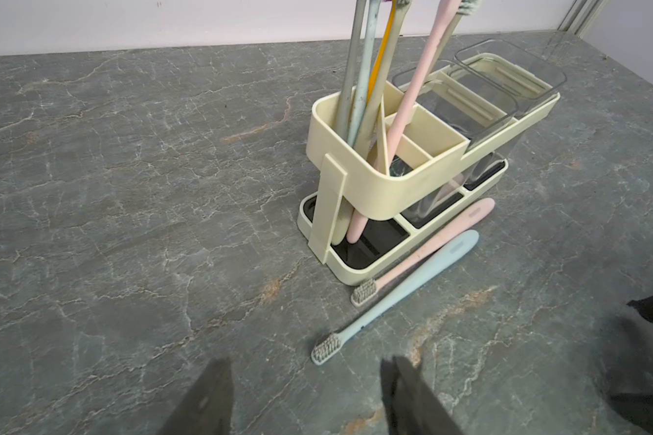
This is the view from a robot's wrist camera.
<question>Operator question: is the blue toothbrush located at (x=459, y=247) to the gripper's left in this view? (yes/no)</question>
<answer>No</answer>
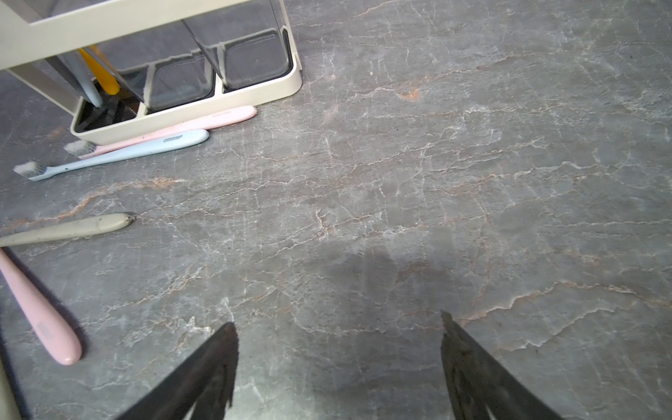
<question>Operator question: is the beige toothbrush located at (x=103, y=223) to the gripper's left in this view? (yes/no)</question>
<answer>Yes</answer>
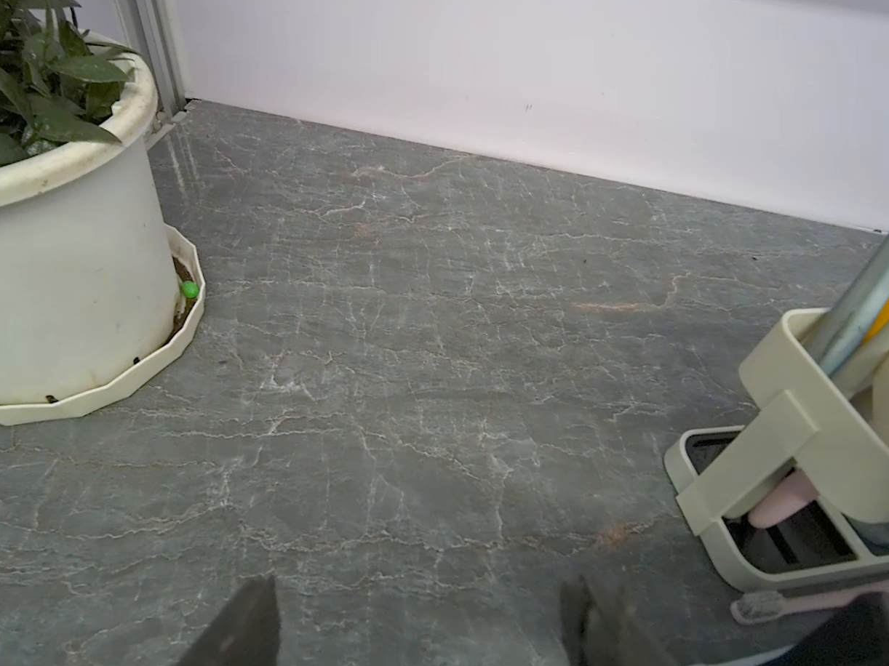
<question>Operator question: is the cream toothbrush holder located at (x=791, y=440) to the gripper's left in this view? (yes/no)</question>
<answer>No</answer>
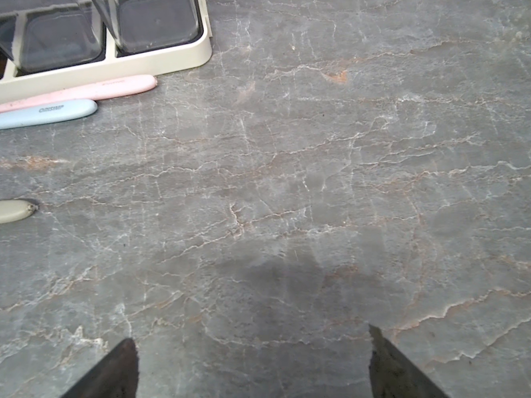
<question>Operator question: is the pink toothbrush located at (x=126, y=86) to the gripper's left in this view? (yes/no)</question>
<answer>Yes</answer>
